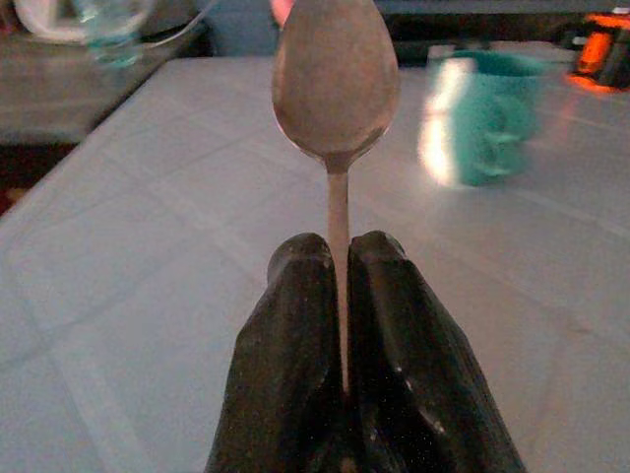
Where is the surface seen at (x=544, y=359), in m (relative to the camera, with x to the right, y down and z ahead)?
(0.108, 0.061, 0.185)

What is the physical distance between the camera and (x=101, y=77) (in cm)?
61.6

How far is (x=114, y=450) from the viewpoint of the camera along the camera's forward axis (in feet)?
0.51

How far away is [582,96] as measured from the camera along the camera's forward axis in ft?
1.56

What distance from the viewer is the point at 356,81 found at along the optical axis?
0.388ft

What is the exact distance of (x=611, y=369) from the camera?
0.18 meters

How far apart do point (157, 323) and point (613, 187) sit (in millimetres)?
339

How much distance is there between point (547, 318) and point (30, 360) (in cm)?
25.8

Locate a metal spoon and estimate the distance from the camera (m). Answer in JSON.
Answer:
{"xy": [337, 83], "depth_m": 0.118}

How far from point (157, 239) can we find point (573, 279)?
0.26m

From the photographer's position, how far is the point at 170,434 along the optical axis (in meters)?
0.16

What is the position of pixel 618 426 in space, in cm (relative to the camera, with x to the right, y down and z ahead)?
(12.2, 7.9, 15.9)

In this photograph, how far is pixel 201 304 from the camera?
21.7 cm

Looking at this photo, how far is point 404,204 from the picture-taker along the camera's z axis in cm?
29.4

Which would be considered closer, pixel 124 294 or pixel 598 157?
pixel 124 294

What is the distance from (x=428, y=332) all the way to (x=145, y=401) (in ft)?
0.51

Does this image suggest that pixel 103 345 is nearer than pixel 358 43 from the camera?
No

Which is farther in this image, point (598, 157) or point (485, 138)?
point (598, 157)
